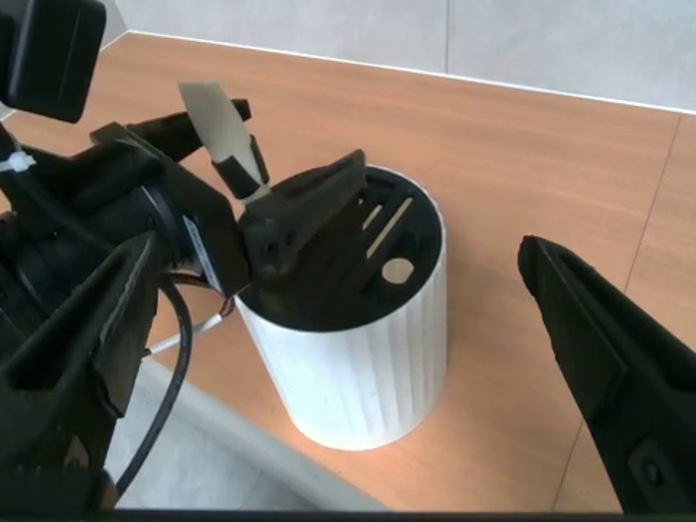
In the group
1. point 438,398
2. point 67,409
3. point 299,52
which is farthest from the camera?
point 299,52

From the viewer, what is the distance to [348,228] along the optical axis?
0.33m

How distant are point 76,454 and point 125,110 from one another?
2.996 ft

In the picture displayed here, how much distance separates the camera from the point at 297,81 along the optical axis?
0.81m

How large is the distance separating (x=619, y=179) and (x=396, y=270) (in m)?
0.43

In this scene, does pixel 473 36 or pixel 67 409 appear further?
pixel 473 36

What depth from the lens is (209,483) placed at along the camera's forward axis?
3.797 ft

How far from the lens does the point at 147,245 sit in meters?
0.11

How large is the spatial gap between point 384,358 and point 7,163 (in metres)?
0.23

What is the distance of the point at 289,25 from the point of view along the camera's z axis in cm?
80.8

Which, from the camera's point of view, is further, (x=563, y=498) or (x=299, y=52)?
(x=299, y=52)

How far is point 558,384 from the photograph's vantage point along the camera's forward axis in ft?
1.44

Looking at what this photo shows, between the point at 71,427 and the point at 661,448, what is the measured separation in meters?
0.09

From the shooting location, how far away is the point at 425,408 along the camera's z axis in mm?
412

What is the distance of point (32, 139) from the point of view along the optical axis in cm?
82.0

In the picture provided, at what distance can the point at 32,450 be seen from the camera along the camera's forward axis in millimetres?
62

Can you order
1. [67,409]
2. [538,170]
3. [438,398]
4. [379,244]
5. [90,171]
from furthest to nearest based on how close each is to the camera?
[538,170]
[438,398]
[379,244]
[90,171]
[67,409]

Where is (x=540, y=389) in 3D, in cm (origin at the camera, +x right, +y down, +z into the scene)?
(17.2, 11.6, 43.7)

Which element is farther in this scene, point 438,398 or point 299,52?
point 299,52

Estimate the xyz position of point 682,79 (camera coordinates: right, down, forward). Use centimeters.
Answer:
(40.1, -22.0, 59.6)

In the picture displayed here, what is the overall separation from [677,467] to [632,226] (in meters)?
0.55

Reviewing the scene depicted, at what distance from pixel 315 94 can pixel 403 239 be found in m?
0.54

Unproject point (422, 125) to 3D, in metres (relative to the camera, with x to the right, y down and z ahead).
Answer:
(0.107, -0.197, 0.696)
